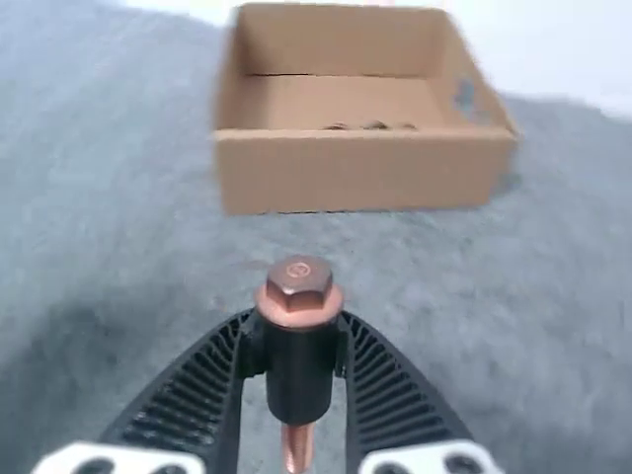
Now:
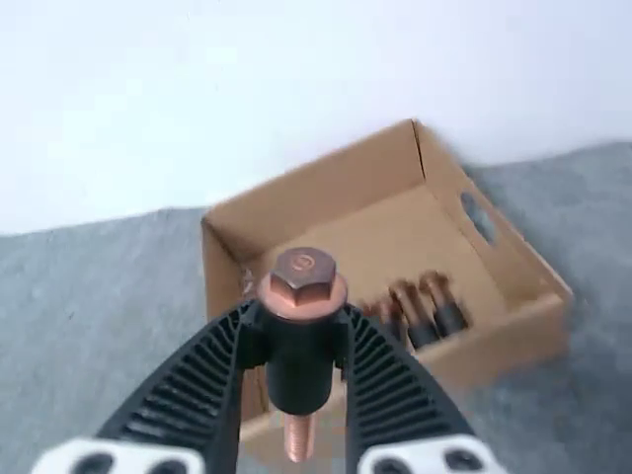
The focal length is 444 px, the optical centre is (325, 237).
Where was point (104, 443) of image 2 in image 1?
on the gripper
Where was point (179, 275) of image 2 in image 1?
[185, 67]
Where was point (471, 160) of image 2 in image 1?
hidden
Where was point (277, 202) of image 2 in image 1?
[305, 30]
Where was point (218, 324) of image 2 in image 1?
on the gripper
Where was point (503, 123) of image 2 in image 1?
[513, 48]
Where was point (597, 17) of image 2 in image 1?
out of view
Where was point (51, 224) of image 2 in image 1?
out of view
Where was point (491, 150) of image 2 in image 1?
[494, 71]
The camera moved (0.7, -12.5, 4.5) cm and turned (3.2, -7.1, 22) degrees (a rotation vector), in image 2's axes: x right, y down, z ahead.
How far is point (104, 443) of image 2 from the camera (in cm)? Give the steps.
In image 1: it moves with the camera, so can't triangulate
Depth by eye ≈ 7.4 cm
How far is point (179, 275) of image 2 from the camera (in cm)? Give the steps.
In image 1: (185, 67)
Lens distortion: small
With the camera's turn undone = (185, 67) rotated by (-3.2, 7.1, -22) degrees = (199, 151)
Parallax in y = 151 - 275 = -124 px
Pixels from centre = 151 - 237 = -86 px
Depth = (focal length × move down - pixels from centre × move ahead) / parallax = (444 × (-12.5) - (-86) × 4.5) / (-124) = (-5550 - (-387)) / (-124) = -5163 / (-124) = 41.6 cm
